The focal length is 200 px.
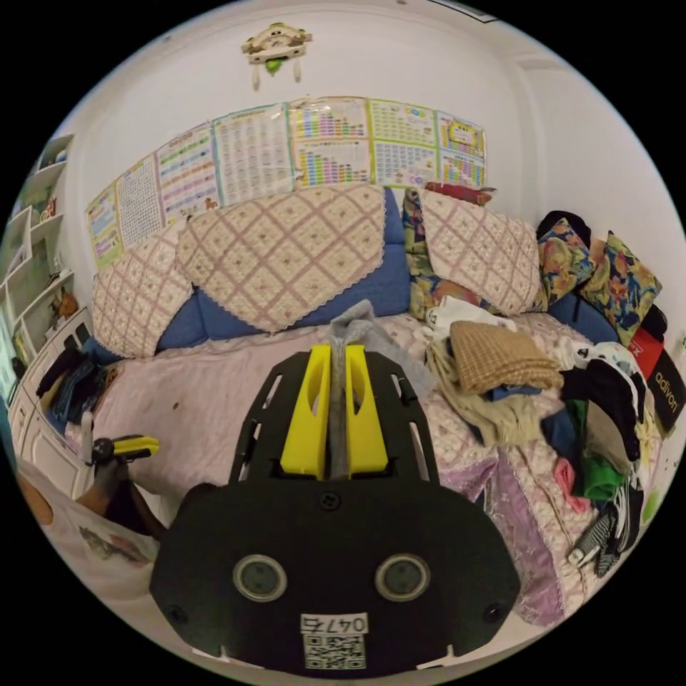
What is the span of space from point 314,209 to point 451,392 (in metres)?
1.035

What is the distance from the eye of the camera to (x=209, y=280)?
0.888m

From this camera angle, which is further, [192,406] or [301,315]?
[301,315]

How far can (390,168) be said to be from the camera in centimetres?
101.2

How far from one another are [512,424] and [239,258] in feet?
4.317

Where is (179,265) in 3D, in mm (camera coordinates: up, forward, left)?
(461, 853, 955)

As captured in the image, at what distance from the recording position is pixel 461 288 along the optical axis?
3.332ft

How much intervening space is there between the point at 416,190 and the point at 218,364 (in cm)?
140.9

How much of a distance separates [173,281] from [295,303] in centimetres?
77.8

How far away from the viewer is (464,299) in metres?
1.023

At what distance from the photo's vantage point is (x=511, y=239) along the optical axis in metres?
0.949

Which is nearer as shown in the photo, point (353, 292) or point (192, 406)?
point (192, 406)

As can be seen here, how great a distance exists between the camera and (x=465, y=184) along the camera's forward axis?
1.046 metres

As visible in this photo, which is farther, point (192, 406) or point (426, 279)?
point (426, 279)

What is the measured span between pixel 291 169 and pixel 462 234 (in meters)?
1.142

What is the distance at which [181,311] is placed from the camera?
3.048 ft

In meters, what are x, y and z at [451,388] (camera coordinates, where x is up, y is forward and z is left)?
(-0.155, 0.660, -0.390)

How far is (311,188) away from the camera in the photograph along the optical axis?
861 mm

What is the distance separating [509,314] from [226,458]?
5.674ft

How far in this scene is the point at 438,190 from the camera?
900 mm

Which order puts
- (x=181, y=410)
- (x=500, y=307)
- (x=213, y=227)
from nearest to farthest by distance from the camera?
(x=181, y=410) → (x=213, y=227) → (x=500, y=307)

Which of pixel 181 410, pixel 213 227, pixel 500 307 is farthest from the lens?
pixel 500 307

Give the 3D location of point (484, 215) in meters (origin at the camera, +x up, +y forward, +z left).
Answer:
(0.812, 0.903, -0.871)
